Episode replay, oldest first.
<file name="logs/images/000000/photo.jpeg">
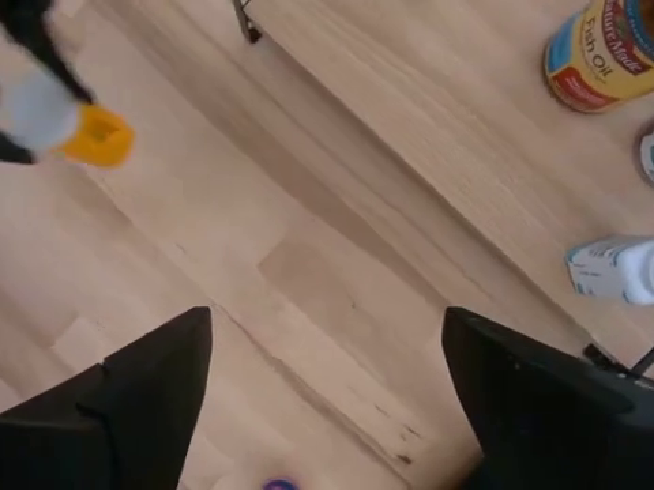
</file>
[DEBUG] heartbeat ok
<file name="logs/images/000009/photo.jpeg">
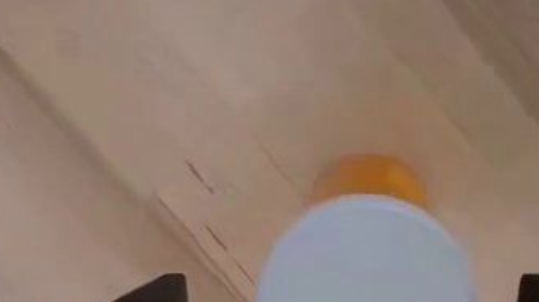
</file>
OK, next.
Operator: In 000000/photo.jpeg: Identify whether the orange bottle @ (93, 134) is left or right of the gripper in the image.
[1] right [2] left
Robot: 2
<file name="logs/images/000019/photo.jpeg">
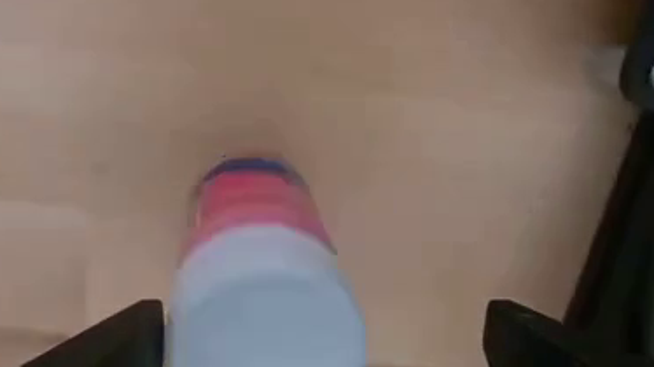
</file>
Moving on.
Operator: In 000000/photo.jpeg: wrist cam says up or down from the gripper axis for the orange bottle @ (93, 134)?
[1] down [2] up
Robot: 2
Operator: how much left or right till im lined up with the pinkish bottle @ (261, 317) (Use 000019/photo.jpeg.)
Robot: left 1.4 cm
